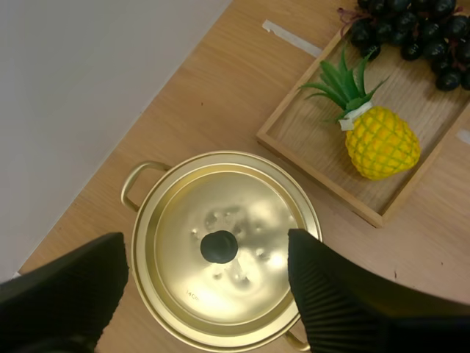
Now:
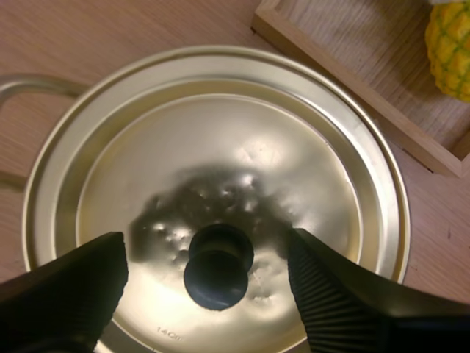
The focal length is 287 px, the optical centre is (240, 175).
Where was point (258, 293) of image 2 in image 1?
[240, 272]
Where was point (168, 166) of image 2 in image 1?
[202, 204]
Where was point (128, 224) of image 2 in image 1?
[180, 231]
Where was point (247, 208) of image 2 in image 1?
[237, 225]
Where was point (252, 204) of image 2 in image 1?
[240, 223]
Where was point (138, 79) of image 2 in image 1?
[193, 164]
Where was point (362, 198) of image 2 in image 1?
[298, 224]
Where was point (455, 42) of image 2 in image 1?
[353, 148]
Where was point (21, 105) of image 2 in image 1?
[135, 180]
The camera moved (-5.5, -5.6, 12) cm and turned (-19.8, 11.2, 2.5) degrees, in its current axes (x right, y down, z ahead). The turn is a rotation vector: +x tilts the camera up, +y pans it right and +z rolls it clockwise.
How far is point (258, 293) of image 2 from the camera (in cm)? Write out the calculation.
Match in image 1: (240, 272)
Lens distortion: small
Corrected for the turn = (240, 272) rotated by (19.8, -11.2, -2.5) degrees = (186, 171)
Shift in y = 171 - 293 = -122 px
Pixels from centre = 171 - 175 = -4 px
Depth = (focal length * move down - pixels from centre * move ahead) / shift = (287 * (-5.6) - (-4) * 12) / (-122) = (-1607.2 - (-48)) / (-122) = -1559.2 / (-122) = 12.8 cm
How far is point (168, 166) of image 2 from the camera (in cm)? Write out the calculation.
Match in image 1: (202, 204)
Lens distortion: small
Corrected for the turn = (202, 204) rotated by (19.8, -11.2, -2.5) degrees = (139, 105)
Shift in y = 105 - 166 = -61 px
Pixels from centre = 105 - 175 = -70 px
Depth = (focal length * move down - pixels from centre * move ahead) / shift = (287 * (-5.6) - (-70) * 12) / (-61) = (-1607.2 - (-840)) / (-61) = -767.2 / (-61) = 12.6 cm
